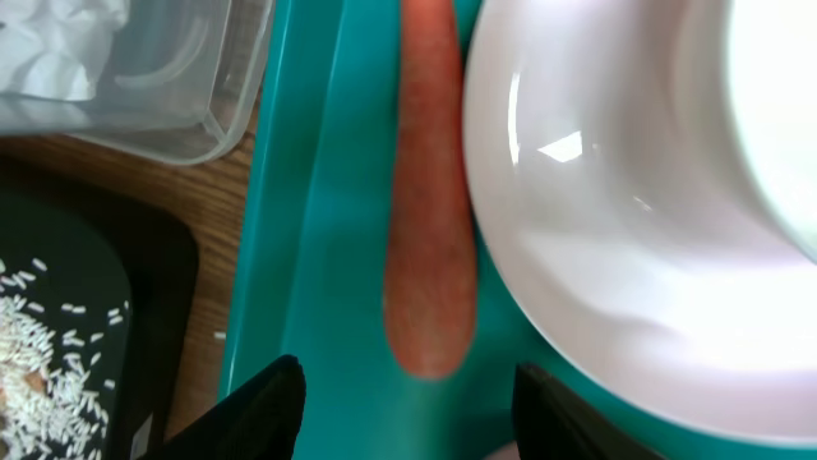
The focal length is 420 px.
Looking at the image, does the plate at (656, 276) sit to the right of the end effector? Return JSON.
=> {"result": true}
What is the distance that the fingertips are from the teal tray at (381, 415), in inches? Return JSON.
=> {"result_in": 3.0}
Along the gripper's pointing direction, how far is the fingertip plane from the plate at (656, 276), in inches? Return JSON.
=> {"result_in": 1.7}
